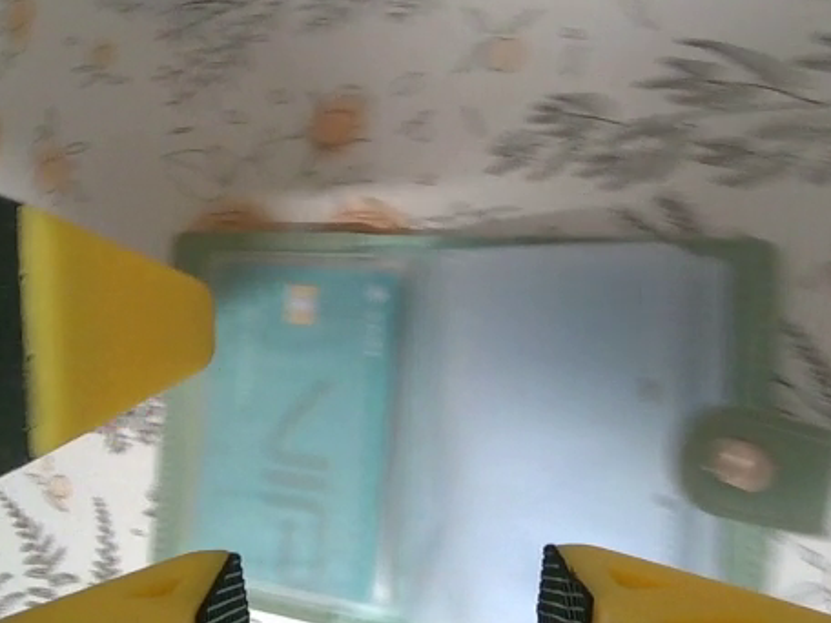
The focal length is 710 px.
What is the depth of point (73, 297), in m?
0.102
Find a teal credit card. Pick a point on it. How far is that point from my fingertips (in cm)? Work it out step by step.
Where the fingertips would meet: pixel (393, 580), depth ≈ 9.3 cm
Teal credit card: pixel (288, 496), depth ≈ 19.0 cm
Forward = object depth − fingertip depth = 19.0 − 9.3 = 9.7 cm
Right of the fingertips ≈ -2.7 cm
Down from the fingertips ≈ 1.4 cm
Distance = √(forward² + right² + down²) = √(9.7² + (-2.7)² + 1.4²) = 10.2 cm
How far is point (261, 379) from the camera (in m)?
0.195
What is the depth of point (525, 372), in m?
0.173
